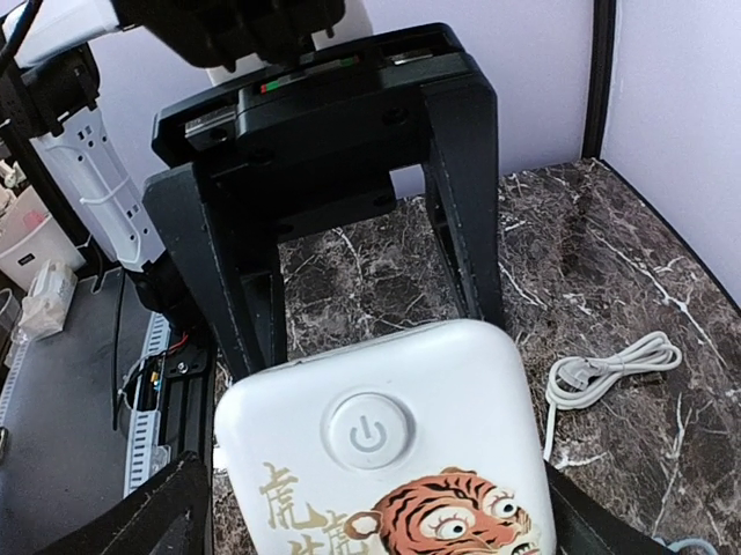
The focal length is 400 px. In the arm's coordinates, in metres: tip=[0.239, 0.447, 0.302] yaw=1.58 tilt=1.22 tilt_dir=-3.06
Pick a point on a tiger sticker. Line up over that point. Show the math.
Tiger sticker: pixel (448, 513)
Where the gripper would land: (361, 479)
Error right in the picture ≈ 0.021 m
Error up in the picture ≈ -0.015 m
Picture right, in the arm's axes = (cos(yaw), sin(yaw)) = (cos(1.58), sin(1.58)) = (-0.009, 1.000)
Picture up, in the arm's axes = (-sin(yaw), cos(yaw)) = (-1.000, -0.009)
Move = error right × picture right + error up × picture up = 0.021 × (-0.009, 1.000) + (-0.015) × (-1.000, -0.009) = (0.015, 0.021) m
New position = tip + move = (0.239, 0.447) + (0.015, 0.021) = (0.254, 0.468) m
Length of the move = √(0.015² + 0.021²) = 0.026 m
Already lined up (within 0.02 m)? 0.026 ≥ 0.02, so no
